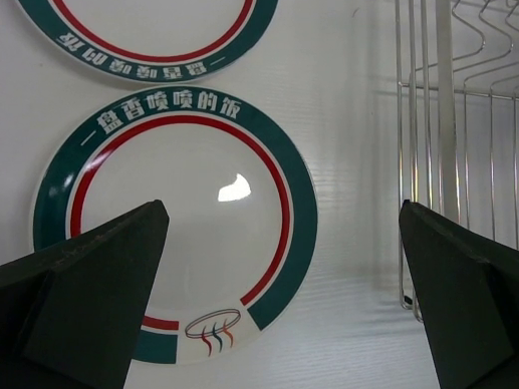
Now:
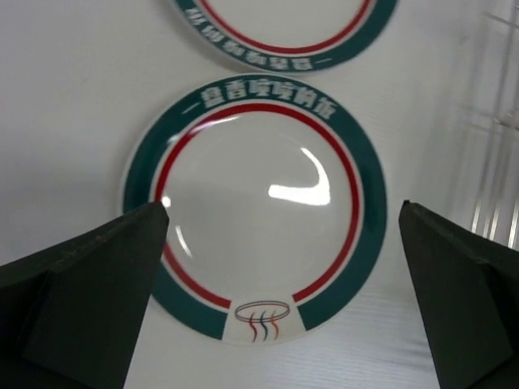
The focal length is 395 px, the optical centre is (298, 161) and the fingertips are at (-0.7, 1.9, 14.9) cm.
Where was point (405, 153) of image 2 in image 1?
[320, 133]
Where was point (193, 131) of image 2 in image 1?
[98, 160]
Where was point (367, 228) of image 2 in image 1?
[299, 213]
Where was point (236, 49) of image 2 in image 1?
[123, 67]
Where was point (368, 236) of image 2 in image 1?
[302, 221]
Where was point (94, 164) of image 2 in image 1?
out of view
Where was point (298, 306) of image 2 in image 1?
[248, 308]
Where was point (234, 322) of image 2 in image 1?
[186, 342]
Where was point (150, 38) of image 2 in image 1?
[27, 74]
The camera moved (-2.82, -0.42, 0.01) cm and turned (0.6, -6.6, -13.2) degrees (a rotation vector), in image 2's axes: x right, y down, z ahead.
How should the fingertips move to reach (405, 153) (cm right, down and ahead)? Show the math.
Match in image 1: (320, 133)
Lens distortion: small
With the camera's turn undone = (320, 133) rotated by (-0.6, 6.6, 13.2) degrees = (371, 148)
Shift in x = 371 − 405 = -34 px
Pixels from centre = 371 − 298 = 73 px
Depth = (focal length × move right − pixels from centre × move ahead) ÷ shift = (395 × (-2.82) − 73 × 0.01) ÷ (-34) = (-1113.9 − 0.73) ÷ (-34) = -1114.63 ÷ (-34) = 32.8 cm
Right of the camera = (x − centre x) × depth ÷ focal length = (405 − 298) × 32.8 ÷ 395 = 8.9 cm
Down from the camera = (y − centre y) × depth ÷ focal length = (153 − 161) × 32.8 ÷ 395 = -0.7 cm
Offset = (right, down, depth) − fingertips = (8.9, -0.7, 32.8) − (-0.7, 1.9, 14.9) = (9.6, -2.6, 17.9) cm
Between the fingers? no
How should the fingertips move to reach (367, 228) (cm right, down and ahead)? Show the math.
Match in image 1: (299, 213)
Lens distortion: small
With the camera's turn undone = (299, 213) rotated by (-0.6, 6.6, 13.2) degrees = (332, 222)
Shift in x = 332 − 367 = -35 px
Pixels from centre = 332 − 298 = 34 px
Depth = (focal length × move right − pixels from centre × move ahead) ÷ shift = (395 × (-2.82) − 34 × 0.01) ÷ (-35) = (-1113.9 − 0.34) ÷ (-35) = -1114.24 ÷ (-35) = 31.8 cm
Right of the camera = (x − centre x) × depth ÷ focal length = (367 − 298) × 31.8 ÷ 395 = 5.6 cm
Down from the camera = (y − centre y) × depth ÷ focal length = (228 − 161) × 31.8 ÷ 395 = 5.4 cm
Offset = (right, down, depth) − fingertips = (5.6, 5.4, 31.8) − (-0.7, 1.9, 14.9) = (6.3, 3.5, 16.9) cm
Between the fingers? no
